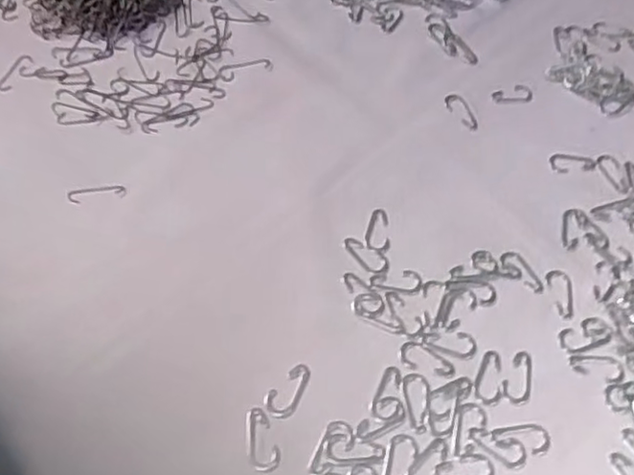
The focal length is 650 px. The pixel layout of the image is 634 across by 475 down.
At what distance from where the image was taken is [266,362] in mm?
417

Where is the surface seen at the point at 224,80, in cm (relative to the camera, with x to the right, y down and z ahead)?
(-7.6, -12.9, 53.8)

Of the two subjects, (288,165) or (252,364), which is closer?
(252,364)

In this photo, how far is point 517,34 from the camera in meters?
0.591

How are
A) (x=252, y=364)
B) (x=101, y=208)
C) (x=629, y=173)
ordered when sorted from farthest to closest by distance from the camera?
(x=629, y=173), (x=101, y=208), (x=252, y=364)

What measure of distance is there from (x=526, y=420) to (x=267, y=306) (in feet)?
0.589

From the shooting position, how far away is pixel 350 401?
409 millimetres

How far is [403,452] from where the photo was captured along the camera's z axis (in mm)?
394

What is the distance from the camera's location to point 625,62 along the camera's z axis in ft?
1.929

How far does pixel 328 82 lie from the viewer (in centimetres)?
54.4

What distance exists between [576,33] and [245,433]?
45.9cm

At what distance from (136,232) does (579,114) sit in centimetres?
37.3

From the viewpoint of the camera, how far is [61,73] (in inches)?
20.72

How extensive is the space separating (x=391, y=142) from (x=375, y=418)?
8.78 inches

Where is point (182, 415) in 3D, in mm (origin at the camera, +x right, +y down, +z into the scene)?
(-83, 109, 402)

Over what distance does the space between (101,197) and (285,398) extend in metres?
0.198

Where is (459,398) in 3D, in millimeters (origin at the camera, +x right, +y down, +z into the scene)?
(90, 102, 413)

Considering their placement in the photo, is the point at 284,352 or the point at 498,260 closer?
the point at 284,352

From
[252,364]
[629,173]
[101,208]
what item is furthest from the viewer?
[629,173]

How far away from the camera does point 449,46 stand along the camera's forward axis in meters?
0.578

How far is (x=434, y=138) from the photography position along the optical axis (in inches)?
20.93

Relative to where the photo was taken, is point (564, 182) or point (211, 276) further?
point (564, 182)

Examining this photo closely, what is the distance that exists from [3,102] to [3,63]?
0.044 metres
